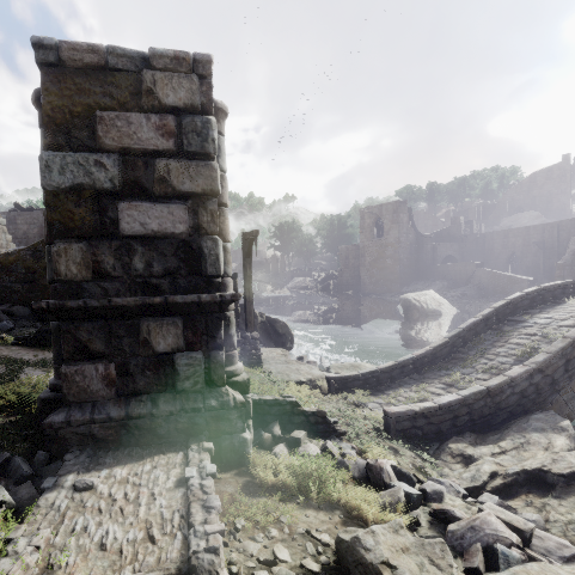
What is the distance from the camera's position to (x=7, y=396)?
662 centimetres

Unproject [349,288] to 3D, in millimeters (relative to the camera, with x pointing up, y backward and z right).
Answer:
(-352, -56837, 8772)

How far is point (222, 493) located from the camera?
517cm

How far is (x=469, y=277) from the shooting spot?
42.2 meters

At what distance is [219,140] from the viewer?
692 cm

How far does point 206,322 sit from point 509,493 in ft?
22.1

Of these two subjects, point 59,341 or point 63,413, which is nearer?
point 63,413

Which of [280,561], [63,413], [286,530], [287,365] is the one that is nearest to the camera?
[280,561]

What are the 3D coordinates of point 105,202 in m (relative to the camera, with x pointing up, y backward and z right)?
(1.27, -5.62, -2.75)

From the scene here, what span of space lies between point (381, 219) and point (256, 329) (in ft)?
112

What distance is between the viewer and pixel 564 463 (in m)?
7.61

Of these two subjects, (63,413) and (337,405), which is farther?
(337,405)

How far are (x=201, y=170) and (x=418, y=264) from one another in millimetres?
48810

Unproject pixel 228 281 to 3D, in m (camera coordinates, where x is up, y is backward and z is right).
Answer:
(0.09, -6.99, -1.10)

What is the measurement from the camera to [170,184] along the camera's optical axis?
592cm

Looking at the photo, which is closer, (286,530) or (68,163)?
(286,530)

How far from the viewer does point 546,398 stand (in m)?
10.8

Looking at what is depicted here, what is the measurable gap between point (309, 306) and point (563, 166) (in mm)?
57415

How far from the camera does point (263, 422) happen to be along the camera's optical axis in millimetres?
7461

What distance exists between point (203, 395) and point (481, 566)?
4361 millimetres

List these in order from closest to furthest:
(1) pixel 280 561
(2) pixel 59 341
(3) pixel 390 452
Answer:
(1) pixel 280 561 < (2) pixel 59 341 < (3) pixel 390 452

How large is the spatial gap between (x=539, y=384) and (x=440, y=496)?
626 cm

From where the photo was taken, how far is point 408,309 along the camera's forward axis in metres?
33.3
